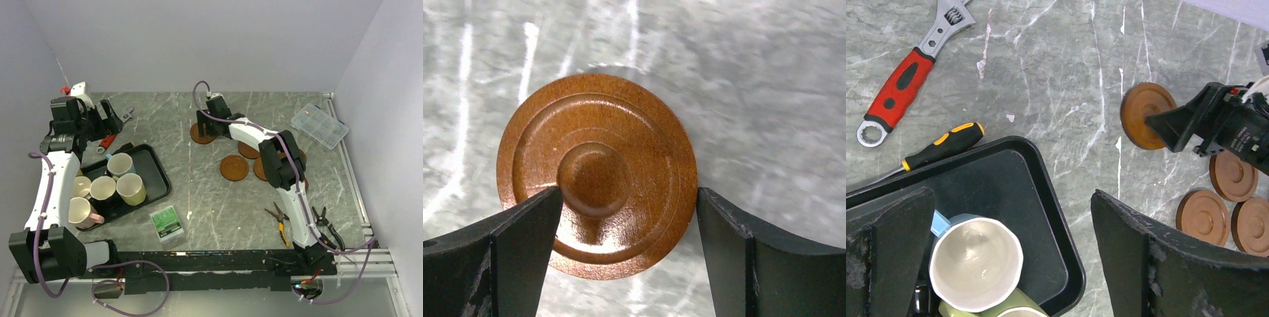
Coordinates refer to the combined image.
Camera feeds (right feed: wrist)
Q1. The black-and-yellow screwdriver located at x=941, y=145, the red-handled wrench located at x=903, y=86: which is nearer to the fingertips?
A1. I'd say the black-and-yellow screwdriver.

